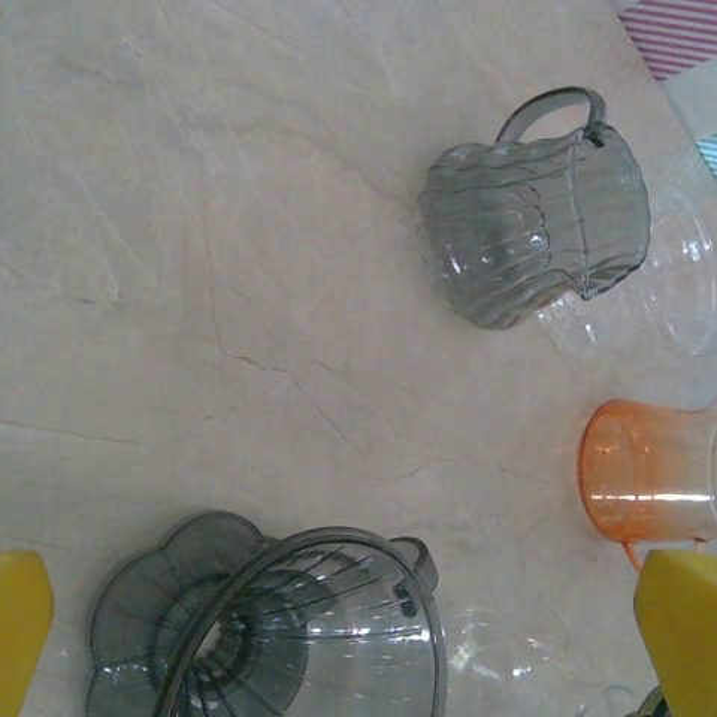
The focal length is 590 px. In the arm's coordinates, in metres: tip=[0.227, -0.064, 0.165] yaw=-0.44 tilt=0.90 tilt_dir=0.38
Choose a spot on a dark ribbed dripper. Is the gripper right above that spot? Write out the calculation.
Dark ribbed dripper: pixel (265, 635)
Spot straight below the gripper: (64, 515)
Offset right in the picture ≈ 0.070 m
Offset up in the picture ≈ -0.049 m
Picture right, in the arm's axes = (cos(yaw), sin(yaw)) = (cos(-0.44), sin(-0.44)) = (0.905, -0.426)
Picture up, in the arm's axes = (-sin(yaw), cos(yaw)) = (0.426, 0.905)
Move = offset right × picture right + offset up × picture up = 0.070 × (0.905, -0.426) + (-0.049) × (0.426, 0.905) = (0.042, -0.074) m
New position = tip + move = (0.227, -0.064) + (0.042, -0.074) = (0.269, -0.138) m
Length of the move = √(0.042² + (-0.074)²) = 0.085 m
Lined up (within 0.02 m)? 0.085 ≥ 0.02, so no
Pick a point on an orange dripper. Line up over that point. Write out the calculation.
Orange dripper: pixel (653, 471)
Spot straight below the gripper: (64, 515)
Offset right in the picture ≈ 0.344 m
Offset up in the picture ≈ 0.007 m
Picture right, in the arm's axes = (cos(yaw), sin(yaw)) = (cos(-0.44), sin(-0.44)) = (0.905, -0.426)
Picture up, in the arm's axes = (-sin(yaw), cos(yaw)) = (0.426, 0.905)
Move = offset right × picture right + offset up × picture up = 0.344 × (0.905, -0.426) + 0.007 × (0.426, 0.905) = (0.314, -0.140) m
New position = tip + move = (0.227, -0.064) + (0.314, -0.140) = (0.541, -0.204) m
Length of the move = √(0.314² + (-0.140)²) = 0.344 m
Lined up before the move (within 0.02 m)? 0.344 ≥ 0.02, so no
